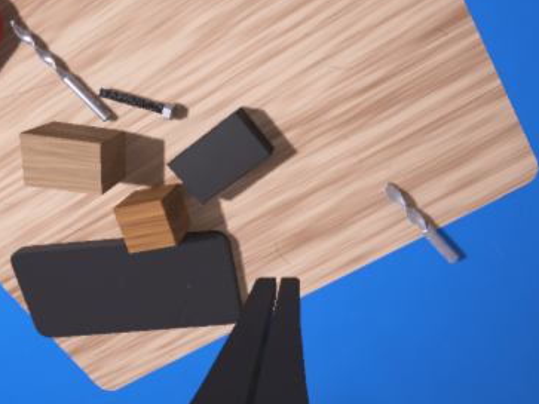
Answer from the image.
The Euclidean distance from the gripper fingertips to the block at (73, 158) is 21 cm.
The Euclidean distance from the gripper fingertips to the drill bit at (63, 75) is 24 cm.
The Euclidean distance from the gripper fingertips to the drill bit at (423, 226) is 21 cm.
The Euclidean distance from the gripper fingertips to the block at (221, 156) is 18 cm.
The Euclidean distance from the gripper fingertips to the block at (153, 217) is 20 cm.
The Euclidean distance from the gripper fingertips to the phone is 26 cm.
